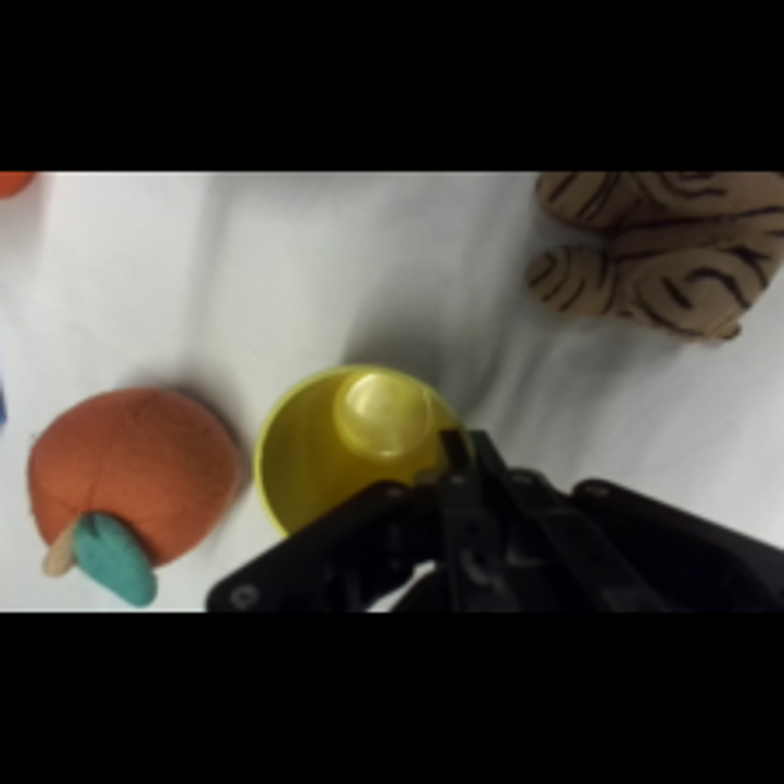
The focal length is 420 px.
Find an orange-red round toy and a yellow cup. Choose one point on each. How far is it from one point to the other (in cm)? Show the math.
Orange-red round toy: pixel (141, 463), depth: about 18.6 cm
Yellow cup: pixel (323, 460), depth: about 20.3 cm
Gap across the image: about 7.7 cm
Depth gap = 20.3 - 18.6 = 1.7 cm
Distance = sqrt(gap across the image^2 + depth gap^2) = sqrt(7.7^2 + 1.7^2) = 7.9 cm
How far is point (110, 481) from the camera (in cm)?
18.2
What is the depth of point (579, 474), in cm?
23.4
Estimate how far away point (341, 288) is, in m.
0.221
